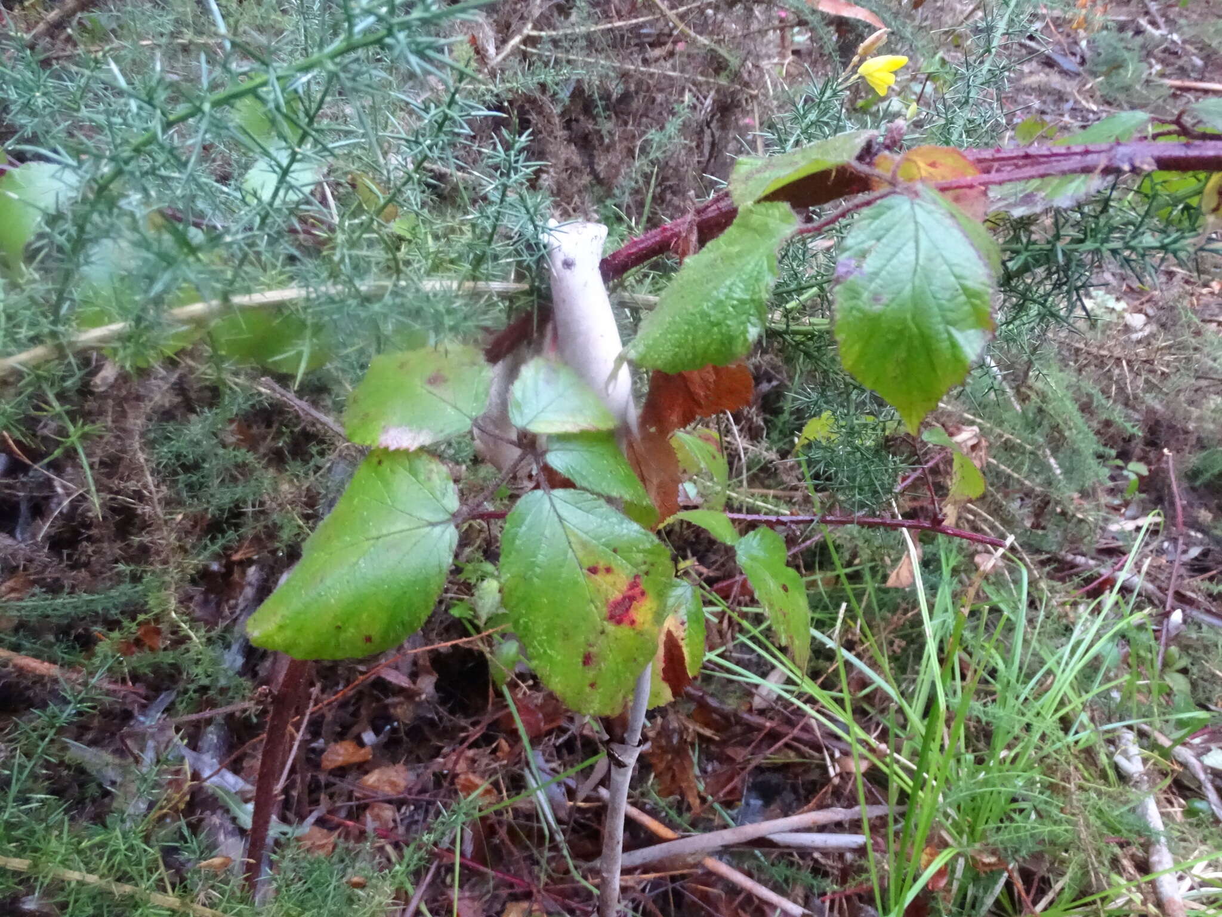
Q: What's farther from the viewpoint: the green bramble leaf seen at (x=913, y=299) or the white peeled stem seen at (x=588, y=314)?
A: The white peeled stem, it's more distant.
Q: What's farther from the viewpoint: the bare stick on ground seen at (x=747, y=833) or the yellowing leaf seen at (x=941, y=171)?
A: The bare stick on ground, it's more distant.
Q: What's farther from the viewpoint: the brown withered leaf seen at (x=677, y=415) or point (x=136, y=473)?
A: Point (x=136, y=473), it's more distant.
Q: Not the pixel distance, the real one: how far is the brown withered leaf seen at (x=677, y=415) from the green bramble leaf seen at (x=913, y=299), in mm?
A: About 96 mm apart.
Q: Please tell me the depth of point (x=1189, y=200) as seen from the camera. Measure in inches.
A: 10.9 in or so.
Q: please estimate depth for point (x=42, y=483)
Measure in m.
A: I'd estimate 0.474 m.
